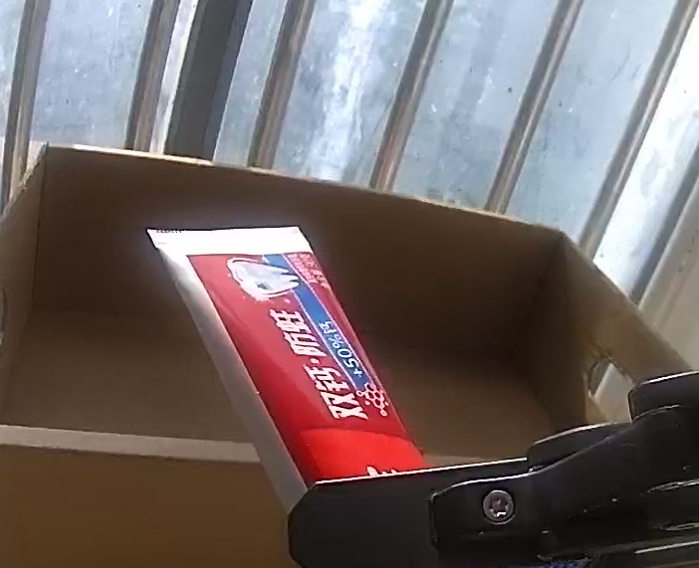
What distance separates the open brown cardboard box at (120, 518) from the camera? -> 21.5 cm
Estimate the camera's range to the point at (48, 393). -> 36.7 cm
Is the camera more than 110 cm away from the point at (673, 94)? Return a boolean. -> false
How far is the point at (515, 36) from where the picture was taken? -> 74.8 cm
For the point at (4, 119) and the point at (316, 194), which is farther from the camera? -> the point at (4, 119)
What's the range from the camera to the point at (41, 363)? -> 38.6 cm
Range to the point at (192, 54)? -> 69.2 cm
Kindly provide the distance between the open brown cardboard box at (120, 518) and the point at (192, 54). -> 56.8 cm
